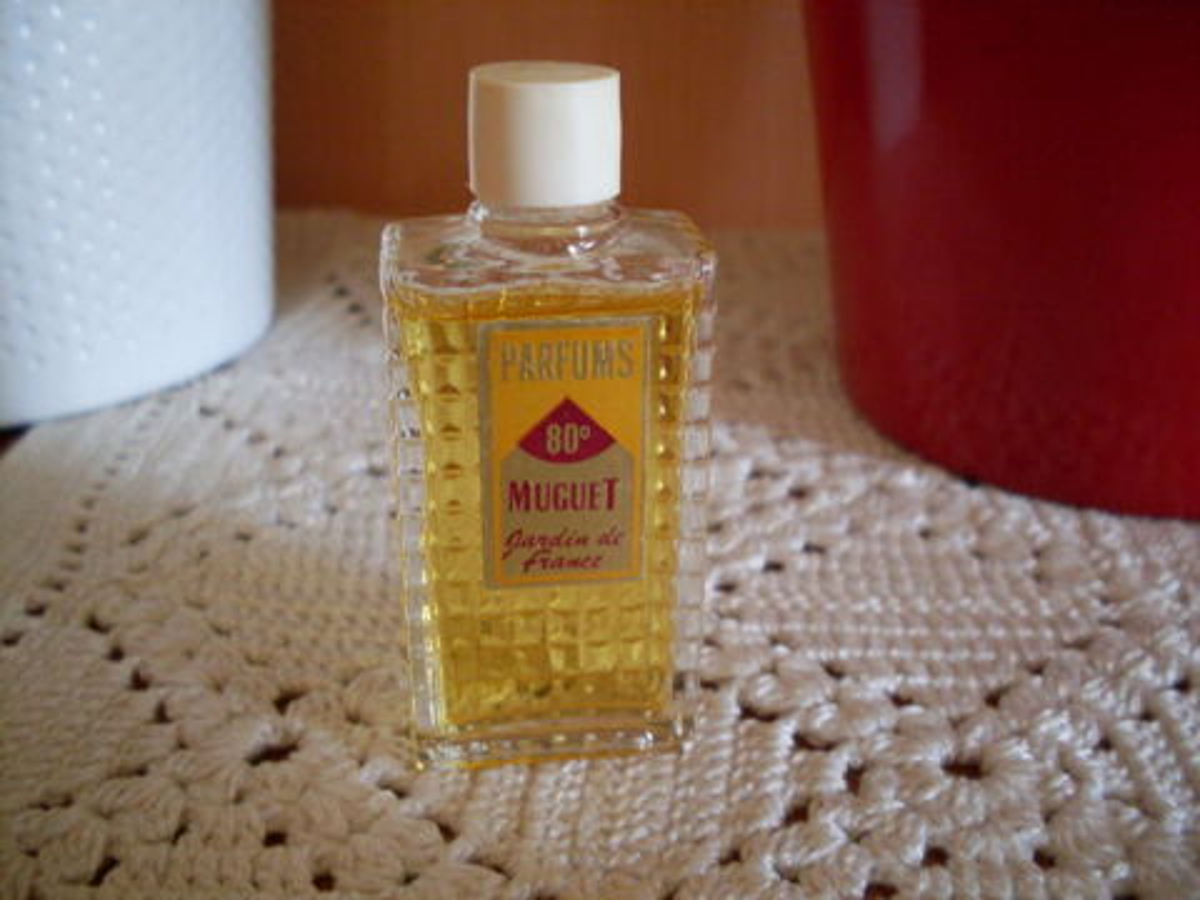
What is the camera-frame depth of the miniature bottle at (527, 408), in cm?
13.8
